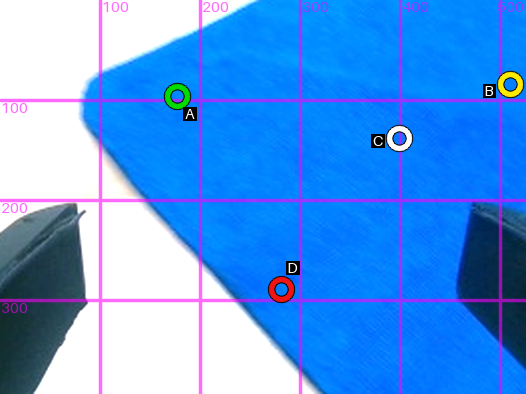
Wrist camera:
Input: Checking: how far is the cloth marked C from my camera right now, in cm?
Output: 19.0cm
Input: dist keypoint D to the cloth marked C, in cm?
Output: 8.5cm
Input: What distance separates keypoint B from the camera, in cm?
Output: 20.9cm
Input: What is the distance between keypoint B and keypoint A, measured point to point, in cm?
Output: 15.3cm
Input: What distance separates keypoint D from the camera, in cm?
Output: 15.5cm
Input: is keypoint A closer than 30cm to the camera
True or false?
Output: true
